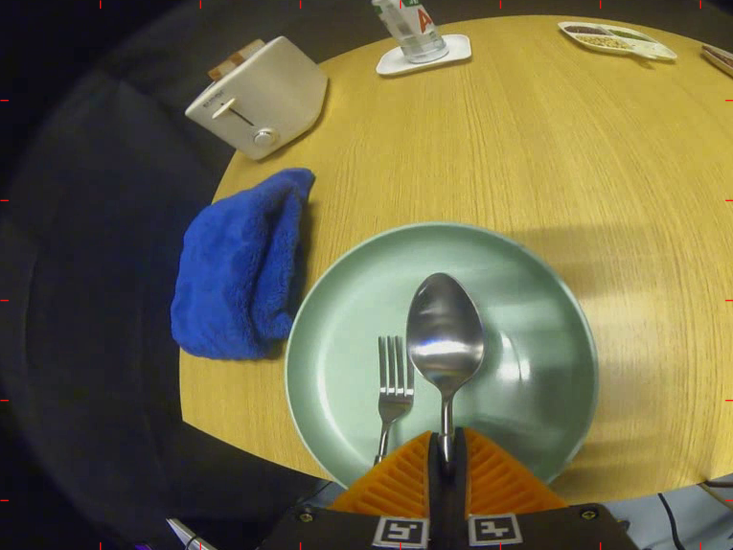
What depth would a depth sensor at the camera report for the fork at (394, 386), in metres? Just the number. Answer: 0.193
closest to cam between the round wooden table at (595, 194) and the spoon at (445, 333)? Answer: spoon
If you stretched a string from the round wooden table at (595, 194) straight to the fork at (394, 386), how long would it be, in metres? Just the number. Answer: 0.209
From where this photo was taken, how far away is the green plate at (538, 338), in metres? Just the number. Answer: 0.154
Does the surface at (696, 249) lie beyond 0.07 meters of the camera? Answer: yes
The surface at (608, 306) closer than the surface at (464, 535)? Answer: no
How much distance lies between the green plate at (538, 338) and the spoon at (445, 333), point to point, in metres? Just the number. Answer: 0.060
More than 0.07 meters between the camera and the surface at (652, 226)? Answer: yes
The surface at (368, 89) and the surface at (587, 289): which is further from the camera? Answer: surface at (368, 89)
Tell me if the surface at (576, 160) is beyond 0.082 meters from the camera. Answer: yes
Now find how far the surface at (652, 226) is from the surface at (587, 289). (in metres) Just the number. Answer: 0.077
